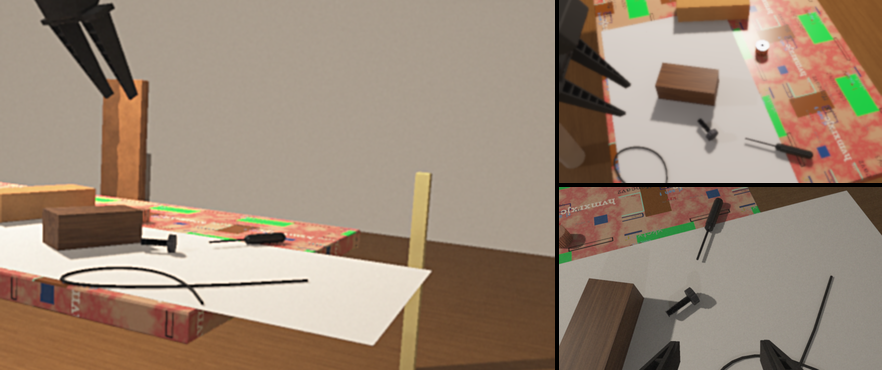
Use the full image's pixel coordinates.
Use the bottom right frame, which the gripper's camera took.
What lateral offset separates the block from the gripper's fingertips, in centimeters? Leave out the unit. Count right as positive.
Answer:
-13.3
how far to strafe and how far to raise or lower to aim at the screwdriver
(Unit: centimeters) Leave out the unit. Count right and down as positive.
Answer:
(-1.2, -8.6)
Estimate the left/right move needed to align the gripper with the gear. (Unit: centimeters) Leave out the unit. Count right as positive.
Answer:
-23.4
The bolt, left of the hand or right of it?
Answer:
left
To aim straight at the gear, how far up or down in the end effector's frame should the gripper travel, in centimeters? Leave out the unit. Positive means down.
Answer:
-5.9
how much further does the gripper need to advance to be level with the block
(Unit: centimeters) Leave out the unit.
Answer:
15.3
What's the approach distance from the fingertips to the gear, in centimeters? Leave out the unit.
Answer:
26.5
